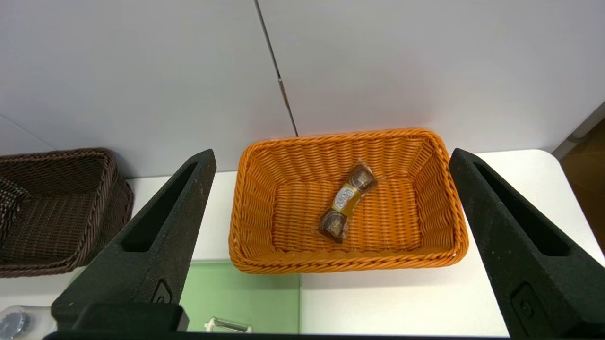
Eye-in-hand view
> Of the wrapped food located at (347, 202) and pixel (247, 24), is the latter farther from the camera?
nope
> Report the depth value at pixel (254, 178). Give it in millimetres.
466
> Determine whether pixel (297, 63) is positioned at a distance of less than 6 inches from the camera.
nope
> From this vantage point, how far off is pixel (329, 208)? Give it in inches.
17.5
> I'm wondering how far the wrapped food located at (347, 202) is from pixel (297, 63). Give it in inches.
8.0
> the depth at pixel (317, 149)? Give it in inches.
18.3
